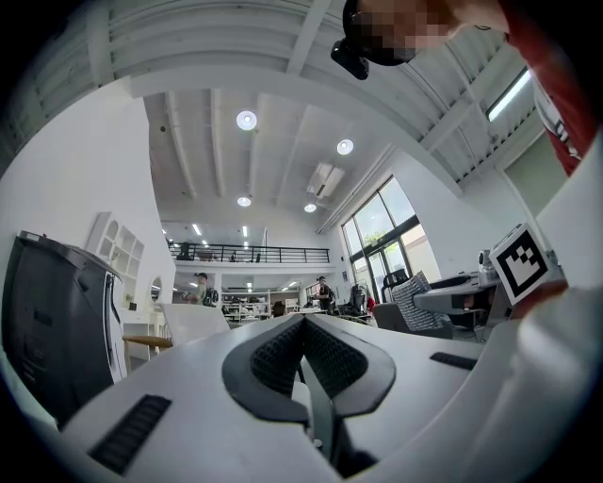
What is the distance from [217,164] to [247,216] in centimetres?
235.7

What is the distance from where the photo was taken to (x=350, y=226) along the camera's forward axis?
588.3cm

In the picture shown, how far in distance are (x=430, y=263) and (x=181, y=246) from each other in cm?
823.7

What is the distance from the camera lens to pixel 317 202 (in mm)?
5840

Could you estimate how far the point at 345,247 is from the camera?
19.248ft

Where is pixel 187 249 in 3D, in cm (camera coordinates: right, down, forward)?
(-447.9, 23.1, 472.0)

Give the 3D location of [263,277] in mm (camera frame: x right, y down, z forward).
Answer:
(-1510, 1375, 5520)

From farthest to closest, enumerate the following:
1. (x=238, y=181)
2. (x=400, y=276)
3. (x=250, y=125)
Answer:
(x=238, y=181) → (x=250, y=125) → (x=400, y=276)

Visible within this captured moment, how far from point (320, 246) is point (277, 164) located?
397.8 cm

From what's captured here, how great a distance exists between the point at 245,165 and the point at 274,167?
3.565 feet

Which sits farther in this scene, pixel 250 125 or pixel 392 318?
pixel 250 125

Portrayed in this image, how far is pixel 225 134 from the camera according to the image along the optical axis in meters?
3.546

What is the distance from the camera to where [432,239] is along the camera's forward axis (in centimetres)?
262.3

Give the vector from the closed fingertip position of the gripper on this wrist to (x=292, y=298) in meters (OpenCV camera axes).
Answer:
(-0.384, 2.410, 6.006)

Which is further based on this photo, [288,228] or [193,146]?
[288,228]

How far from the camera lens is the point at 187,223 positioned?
478.7 centimetres

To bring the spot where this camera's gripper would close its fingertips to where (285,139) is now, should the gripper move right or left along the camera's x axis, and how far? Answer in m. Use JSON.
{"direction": "left", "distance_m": 0.486}

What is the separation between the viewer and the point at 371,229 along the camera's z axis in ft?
15.722

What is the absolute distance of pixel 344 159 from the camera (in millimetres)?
4483

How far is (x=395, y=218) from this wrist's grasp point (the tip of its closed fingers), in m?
4.824

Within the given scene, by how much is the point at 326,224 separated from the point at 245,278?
4.161 metres

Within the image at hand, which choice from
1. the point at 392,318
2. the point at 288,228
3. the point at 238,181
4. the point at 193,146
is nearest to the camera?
the point at 392,318

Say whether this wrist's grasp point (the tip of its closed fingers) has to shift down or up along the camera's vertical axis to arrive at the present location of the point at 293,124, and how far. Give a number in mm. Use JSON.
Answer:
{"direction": "up", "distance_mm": 3624}

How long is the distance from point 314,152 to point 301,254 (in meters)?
4.026

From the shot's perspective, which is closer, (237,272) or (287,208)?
(237,272)

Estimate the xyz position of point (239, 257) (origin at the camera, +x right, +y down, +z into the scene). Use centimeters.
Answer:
(-242.5, 53.4, 536.7)

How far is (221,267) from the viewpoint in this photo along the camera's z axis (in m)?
4.721
